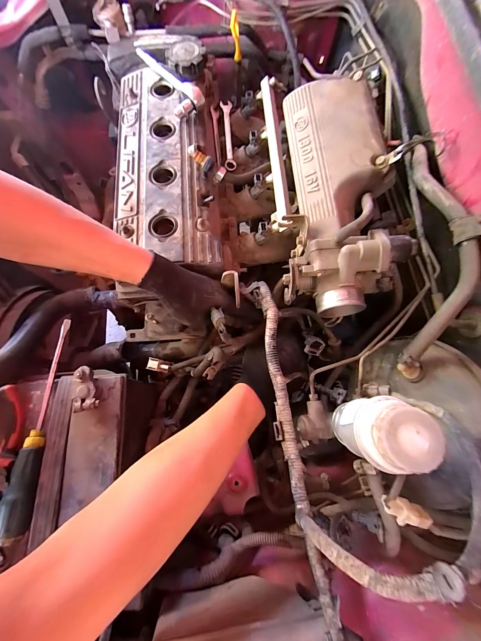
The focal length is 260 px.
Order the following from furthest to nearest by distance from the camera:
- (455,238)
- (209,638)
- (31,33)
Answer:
(31,33) > (455,238) > (209,638)

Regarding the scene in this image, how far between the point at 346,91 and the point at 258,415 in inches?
18.43

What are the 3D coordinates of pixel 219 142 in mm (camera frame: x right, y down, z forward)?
(-38, -323, 476)

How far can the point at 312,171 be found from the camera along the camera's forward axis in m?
0.36

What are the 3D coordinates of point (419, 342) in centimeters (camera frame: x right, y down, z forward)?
(20.0, 2.4, 29.3)

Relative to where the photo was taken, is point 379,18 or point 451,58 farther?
point 379,18

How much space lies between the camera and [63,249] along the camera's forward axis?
262 mm

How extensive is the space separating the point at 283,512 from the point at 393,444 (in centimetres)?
27.7

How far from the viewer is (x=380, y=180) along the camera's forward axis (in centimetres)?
35.8

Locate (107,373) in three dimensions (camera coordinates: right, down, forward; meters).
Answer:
(-0.179, 0.071, 0.352)

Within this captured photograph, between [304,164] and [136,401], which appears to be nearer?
[304,164]

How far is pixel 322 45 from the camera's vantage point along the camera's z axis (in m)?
0.56

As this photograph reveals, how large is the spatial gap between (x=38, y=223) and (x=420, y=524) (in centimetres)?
45.5

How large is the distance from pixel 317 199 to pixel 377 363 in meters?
0.24

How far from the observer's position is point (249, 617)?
237mm

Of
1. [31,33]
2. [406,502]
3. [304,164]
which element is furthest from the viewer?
[31,33]

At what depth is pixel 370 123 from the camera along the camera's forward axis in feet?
1.17

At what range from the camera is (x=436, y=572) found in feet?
0.49

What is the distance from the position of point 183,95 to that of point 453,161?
39.3 centimetres

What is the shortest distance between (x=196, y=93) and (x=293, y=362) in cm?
42.6

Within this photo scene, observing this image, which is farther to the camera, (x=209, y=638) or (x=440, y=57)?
(x=440, y=57)

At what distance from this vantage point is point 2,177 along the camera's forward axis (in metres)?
0.24

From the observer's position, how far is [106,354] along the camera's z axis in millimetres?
422
